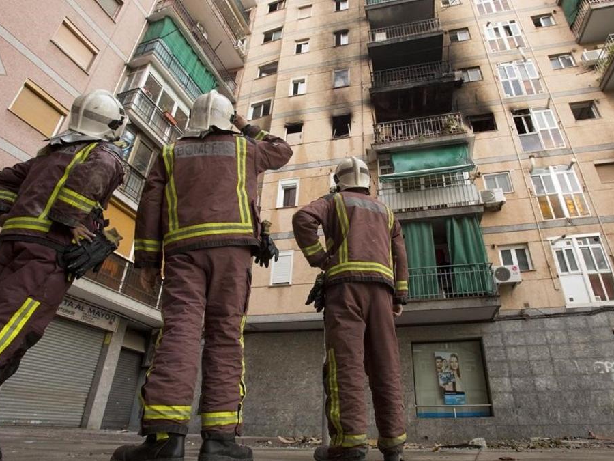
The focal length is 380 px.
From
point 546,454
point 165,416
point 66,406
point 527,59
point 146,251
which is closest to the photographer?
point 165,416

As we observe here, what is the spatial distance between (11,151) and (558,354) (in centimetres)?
1530

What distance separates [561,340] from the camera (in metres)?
9.71

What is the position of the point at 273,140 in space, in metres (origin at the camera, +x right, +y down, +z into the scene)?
(-0.27, -0.75, 3.19)

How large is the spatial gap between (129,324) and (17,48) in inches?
347

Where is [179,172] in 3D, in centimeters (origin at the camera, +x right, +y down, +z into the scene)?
(-92, -42, 283)

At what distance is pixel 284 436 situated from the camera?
35.4 feet

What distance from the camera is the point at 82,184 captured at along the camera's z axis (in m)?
2.76

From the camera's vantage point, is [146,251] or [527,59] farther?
[527,59]

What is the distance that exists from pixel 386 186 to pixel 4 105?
1134cm

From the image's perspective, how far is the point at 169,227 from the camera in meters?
2.65

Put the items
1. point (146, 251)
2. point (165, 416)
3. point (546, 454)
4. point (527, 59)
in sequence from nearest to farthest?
1. point (165, 416)
2. point (146, 251)
3. point (546, 454)
4. point (527, 59)

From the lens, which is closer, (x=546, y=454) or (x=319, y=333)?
(x=546, y=454)

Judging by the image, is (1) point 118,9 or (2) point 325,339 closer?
(2) point 325,339

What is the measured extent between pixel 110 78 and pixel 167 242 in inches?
563

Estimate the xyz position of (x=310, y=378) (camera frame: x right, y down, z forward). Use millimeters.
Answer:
(120, 4475, 11411)

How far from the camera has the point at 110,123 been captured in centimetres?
330

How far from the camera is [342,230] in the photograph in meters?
3.39

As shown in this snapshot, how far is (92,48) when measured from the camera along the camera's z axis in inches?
535

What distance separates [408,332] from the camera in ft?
36.4

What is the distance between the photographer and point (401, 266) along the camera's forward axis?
12.3 feet

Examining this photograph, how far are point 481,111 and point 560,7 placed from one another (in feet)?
22.3

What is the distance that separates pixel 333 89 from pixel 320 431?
14.1m
